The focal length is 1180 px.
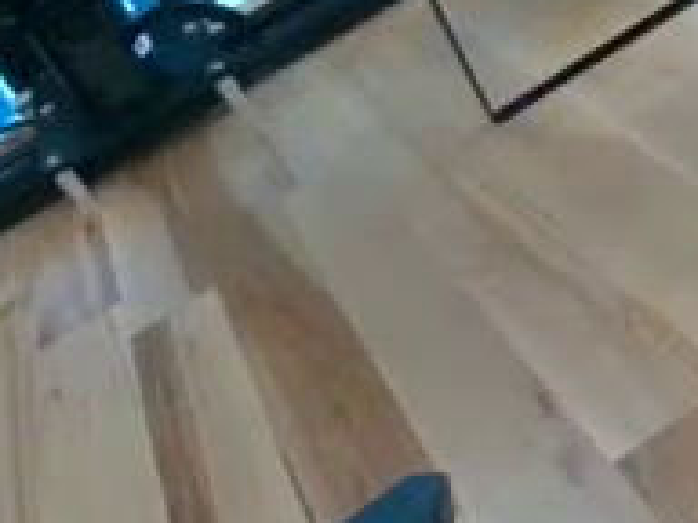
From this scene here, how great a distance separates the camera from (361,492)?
38.5cm

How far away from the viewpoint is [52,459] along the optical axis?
498 mm

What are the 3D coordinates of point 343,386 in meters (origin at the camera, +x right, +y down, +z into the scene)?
(0.000, 0.046, 0.438)

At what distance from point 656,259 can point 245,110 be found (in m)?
0.36

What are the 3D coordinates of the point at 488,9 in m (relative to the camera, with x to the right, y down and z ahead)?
(0.082, -0.143, 0.673)

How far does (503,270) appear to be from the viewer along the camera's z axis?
447 mm

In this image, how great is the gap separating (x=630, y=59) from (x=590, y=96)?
31 millimetres

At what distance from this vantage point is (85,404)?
522 millimetres

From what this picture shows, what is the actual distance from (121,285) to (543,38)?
0.24 metres

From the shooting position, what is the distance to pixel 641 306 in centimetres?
38.8

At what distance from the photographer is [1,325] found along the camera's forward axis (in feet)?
2.08

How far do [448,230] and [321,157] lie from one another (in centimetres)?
13.8

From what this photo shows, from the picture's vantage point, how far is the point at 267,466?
42.3 cm

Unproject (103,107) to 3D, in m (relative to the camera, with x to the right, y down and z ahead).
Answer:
(-0.139, -0.090, 0.746)

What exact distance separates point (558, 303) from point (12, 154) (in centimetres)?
47.2

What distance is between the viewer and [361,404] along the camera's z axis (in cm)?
42.2

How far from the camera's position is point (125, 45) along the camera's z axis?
741 mm
